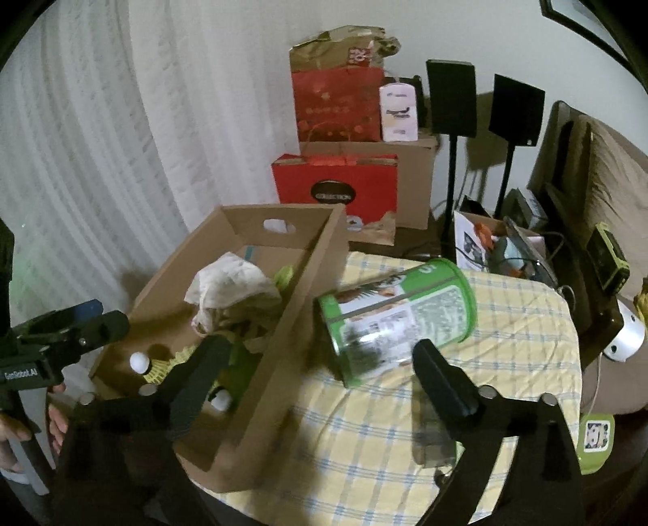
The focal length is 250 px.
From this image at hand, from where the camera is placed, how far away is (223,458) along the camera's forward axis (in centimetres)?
13.2

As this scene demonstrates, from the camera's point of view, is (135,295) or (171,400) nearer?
(171,400)

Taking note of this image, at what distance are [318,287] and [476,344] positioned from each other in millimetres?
215

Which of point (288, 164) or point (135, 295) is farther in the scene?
point (288, 164)

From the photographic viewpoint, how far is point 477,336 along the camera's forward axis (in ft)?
0.870

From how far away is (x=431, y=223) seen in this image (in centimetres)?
72.0

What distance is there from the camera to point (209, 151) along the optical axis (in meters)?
0.382

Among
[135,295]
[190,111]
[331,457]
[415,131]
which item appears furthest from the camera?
[415,131]

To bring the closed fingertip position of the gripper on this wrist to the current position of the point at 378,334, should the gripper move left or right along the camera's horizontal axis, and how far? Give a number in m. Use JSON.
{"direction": "right", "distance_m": 0.049}

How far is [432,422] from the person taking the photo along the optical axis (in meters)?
0.205

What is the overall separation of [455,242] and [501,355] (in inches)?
15.29

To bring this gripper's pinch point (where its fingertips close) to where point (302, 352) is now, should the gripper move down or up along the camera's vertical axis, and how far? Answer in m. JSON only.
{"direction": "down", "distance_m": 0.052}

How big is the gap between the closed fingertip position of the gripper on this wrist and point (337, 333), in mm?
76

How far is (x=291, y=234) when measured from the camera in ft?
1.344

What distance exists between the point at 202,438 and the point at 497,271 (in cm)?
70.0

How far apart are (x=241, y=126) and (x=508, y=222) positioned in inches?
29.50

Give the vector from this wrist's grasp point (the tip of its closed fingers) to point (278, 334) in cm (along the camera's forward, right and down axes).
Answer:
(7.9, -3.6, 2.1)

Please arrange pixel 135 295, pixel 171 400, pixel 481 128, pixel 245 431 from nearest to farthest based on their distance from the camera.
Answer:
pixel 171 400
pixel 245 431
pixel 135 295
pixel 481 128

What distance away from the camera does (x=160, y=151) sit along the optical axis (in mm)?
286

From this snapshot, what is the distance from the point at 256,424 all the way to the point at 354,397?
0.385 ft

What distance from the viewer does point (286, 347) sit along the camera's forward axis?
0.207 meters

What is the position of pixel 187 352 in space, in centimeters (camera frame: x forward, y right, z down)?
(24.8, -15.1, 9.8)

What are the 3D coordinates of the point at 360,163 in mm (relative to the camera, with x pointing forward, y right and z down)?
(539, 97, -243)

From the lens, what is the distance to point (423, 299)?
8.28 inches

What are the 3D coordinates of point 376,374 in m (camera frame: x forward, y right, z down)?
(0.208, 0.053, 0.097)

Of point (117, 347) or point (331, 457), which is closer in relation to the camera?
point (331, 457)

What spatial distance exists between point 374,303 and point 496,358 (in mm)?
193
